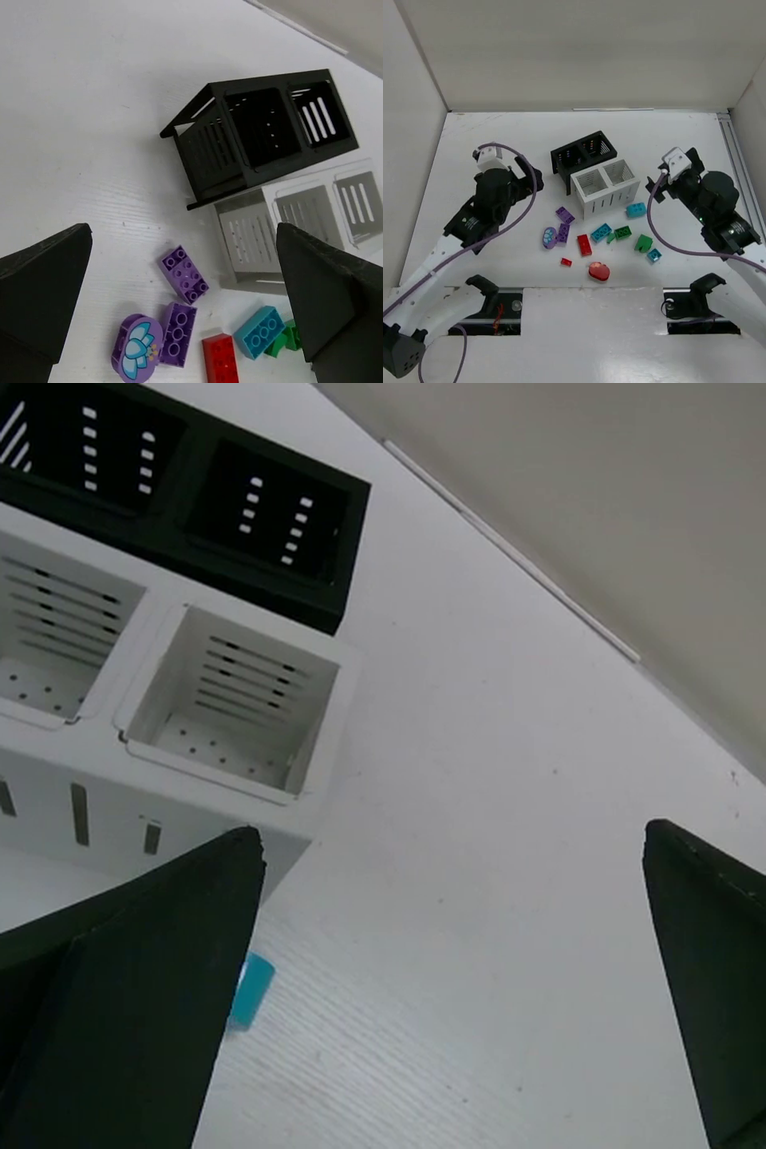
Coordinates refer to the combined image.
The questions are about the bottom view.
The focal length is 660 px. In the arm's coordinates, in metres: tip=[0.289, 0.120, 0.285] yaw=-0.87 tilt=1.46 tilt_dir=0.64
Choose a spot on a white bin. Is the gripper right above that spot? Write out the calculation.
White bin: pixel (39, 666)
Where the gripper would land: (243, 1032)
Error right in the picture ≈ -0.146 m
Error up in the picture ≈ 0.170 m
Picture right, in the arm's axes = (cos(yaw), sin(yaw)) = (cos(-0.87), sin(-0.87)) = (0.645, -0.764)
Picture up, in the arm's axes = (-sin(yaw), cos(yaw)) = (0.764, 0.645)
Move = error right * picture right + error up * picture up = -0.146 * (0.645, -0.764) + 0.170 * (0.764, 0.645) = (0.036, 0.221) m
Target = tip + move = (0.289, 0.120) + (0.036, 0.221) = (0.325, 0.341) m
Length of the move = sqrt(0.036^2 + 0.221^2) = 0.224 m
Lined up (within 0.02 m)? 0.224 >= 0.02, so no
